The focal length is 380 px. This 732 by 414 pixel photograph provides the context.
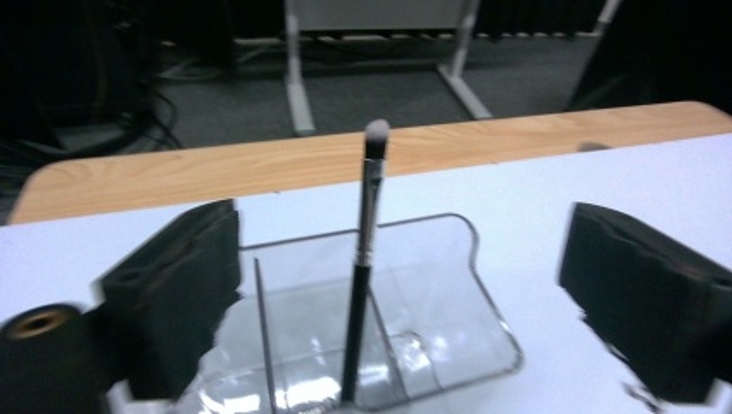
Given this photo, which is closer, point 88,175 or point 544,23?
point 88,175

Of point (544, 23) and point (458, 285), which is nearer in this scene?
point (458, 285)

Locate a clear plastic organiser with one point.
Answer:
[449, 292]

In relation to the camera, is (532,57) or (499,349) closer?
(499,349)

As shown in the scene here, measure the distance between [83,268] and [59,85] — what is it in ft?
4.15

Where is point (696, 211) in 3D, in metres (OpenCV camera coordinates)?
(0.290, 0.004, 0.324)

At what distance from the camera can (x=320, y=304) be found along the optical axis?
0.17m

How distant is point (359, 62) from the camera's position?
181.7cm

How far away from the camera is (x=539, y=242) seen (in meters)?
0.28

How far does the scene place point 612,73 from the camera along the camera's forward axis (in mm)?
1325

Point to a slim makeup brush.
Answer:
[359, 285]

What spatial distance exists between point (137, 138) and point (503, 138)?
129.5 cm

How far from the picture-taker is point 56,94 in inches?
45.85

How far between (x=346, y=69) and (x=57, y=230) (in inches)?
64.51

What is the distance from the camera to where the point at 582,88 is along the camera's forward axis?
1.42 m

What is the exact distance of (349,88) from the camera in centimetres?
163.4

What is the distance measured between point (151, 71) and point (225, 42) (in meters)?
0.31

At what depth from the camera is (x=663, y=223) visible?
0.31 meters

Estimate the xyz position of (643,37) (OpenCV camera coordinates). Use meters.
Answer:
(0.912, -0.556, 1.213)
